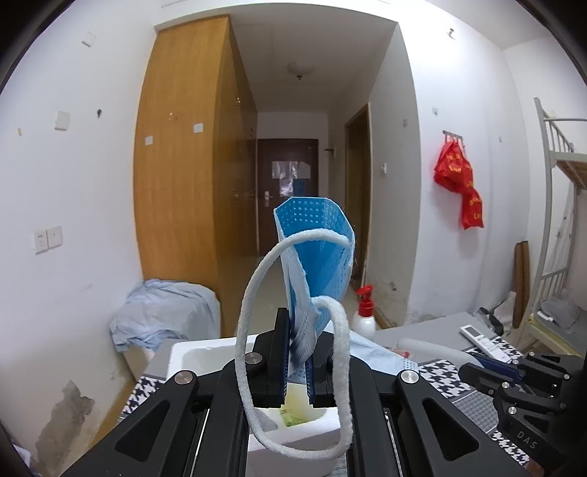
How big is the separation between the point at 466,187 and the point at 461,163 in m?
0.16

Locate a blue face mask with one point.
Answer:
(316,242)

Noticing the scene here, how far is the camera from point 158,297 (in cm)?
118.7

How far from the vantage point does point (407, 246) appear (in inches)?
55.88

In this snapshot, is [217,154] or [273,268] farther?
[273,268]

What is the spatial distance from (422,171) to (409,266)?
632 millimetres

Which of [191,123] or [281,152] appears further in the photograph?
[281,152]

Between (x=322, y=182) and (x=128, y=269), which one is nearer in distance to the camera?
(x=128, y=269)

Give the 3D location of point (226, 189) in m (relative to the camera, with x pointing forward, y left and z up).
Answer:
(1.569, 0.511, 0.488)

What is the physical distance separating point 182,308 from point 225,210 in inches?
30.44

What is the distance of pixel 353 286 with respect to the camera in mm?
2647

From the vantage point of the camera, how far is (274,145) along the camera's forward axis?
346.7cm

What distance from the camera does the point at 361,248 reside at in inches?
107.08

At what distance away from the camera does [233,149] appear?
173.6cm

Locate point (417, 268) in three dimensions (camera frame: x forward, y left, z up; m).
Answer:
(1.335, -0.804, -0.087)

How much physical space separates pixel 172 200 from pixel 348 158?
211.5 cm

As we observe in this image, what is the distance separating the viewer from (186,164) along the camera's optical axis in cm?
117.0

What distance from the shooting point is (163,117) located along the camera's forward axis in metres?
1.06
